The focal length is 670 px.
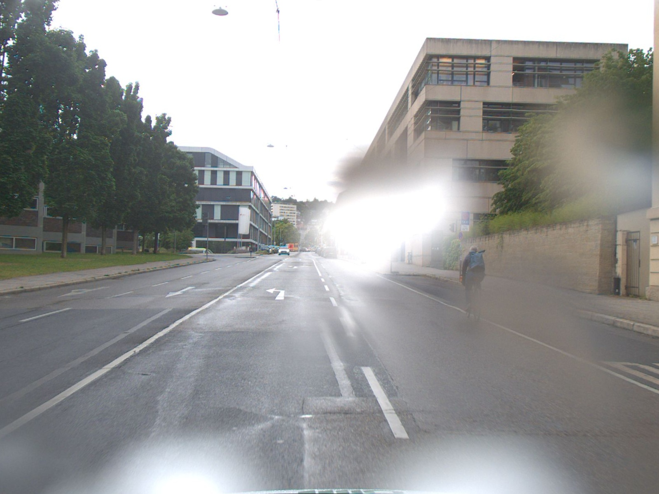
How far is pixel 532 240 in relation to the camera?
30.2 metres

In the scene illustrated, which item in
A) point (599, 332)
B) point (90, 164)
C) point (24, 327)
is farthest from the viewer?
point (90, 164)

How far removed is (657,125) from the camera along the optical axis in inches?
817

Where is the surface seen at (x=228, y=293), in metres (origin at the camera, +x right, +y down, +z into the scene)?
(-3.12, 1.38, 20.46)

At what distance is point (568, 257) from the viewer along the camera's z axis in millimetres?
26050

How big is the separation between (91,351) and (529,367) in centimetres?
611

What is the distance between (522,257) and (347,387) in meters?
25.7

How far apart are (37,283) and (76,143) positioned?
22005 millimetres

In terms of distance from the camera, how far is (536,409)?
21.0 ft

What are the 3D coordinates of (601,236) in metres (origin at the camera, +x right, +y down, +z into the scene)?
(9.42, -0.35, 23.26)

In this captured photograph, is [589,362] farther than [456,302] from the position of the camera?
No

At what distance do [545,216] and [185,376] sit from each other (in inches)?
987

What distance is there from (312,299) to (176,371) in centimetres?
1068

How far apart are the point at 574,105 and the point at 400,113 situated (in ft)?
133

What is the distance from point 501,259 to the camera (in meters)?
34.9

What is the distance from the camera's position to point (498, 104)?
55410mm

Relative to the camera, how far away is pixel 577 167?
105ft

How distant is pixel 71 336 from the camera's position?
431 inches

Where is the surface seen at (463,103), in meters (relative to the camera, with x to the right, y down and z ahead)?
(10.94, -11.17, 54.62)

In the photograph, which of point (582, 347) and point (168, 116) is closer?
point (582, 347)

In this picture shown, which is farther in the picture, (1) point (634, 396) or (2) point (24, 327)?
(2) point (24, 327)

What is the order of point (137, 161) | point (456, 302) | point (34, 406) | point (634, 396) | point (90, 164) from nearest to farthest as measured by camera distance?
point (34, 406) → point (634, 396) → point (456, 302) → point (90, 164) → point (137, 161)

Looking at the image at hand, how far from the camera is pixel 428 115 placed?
2151 inches
